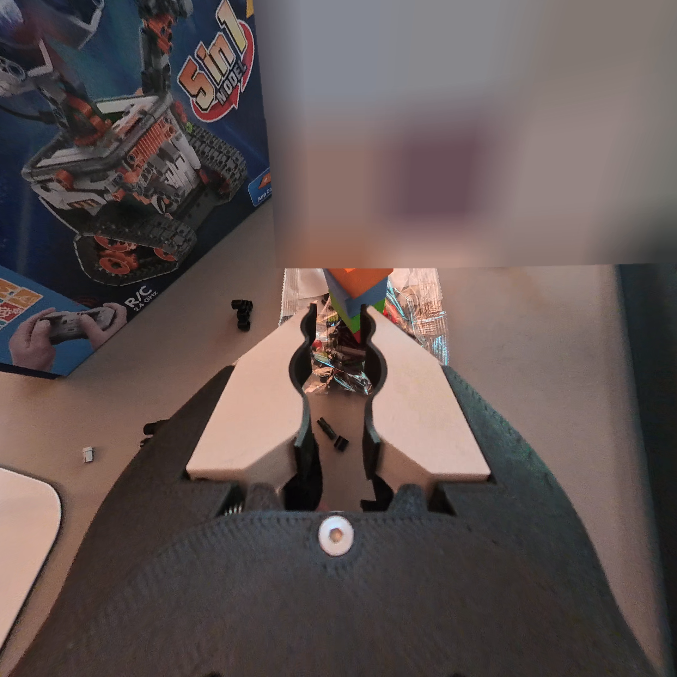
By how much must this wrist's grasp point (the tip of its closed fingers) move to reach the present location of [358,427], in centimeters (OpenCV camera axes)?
(1.3, 7.7, 4.4)

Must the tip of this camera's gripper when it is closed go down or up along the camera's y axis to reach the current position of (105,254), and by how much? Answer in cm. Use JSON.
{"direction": "up", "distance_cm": 4.3}

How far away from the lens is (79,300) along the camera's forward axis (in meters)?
0.202

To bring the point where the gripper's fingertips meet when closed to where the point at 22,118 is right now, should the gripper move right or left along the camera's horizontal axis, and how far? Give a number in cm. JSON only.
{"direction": "left", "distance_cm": 14.6}

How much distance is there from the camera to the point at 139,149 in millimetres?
173

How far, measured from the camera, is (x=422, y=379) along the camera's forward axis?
8.9 cm

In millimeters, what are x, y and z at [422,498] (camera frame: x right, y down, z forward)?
(17, 32, 58)

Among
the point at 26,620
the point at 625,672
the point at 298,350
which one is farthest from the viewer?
the point at 26,620

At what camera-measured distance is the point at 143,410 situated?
21.6 centimetres

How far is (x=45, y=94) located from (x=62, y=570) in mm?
268

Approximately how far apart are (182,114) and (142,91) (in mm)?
25

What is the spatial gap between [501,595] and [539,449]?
0.570ft

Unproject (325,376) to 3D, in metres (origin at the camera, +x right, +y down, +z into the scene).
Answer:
(-0.009, 0.027, 0.204)

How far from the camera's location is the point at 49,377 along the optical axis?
0.734 ft

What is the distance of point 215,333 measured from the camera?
0.235 meters

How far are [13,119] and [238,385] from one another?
0.169m

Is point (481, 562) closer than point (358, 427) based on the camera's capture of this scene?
Yes

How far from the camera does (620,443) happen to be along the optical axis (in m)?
0.176

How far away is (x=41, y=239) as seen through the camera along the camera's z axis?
0.163 m

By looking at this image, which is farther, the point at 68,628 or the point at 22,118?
the point at 22,118

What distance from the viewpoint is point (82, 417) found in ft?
0.717

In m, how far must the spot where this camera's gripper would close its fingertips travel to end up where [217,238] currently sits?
0.179

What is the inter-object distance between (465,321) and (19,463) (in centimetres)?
34.9

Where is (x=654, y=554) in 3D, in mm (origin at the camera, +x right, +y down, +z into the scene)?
(172, 117, 154)

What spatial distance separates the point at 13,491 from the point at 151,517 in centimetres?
25.0

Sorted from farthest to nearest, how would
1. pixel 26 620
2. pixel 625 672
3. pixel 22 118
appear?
pixel 26 620, pixel 22 118, pixel 625 672

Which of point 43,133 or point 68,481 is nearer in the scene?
point 43,133
